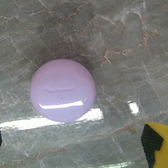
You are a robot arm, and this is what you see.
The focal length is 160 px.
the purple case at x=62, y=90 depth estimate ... 4.4 in
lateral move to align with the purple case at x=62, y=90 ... Left: 0.2 in
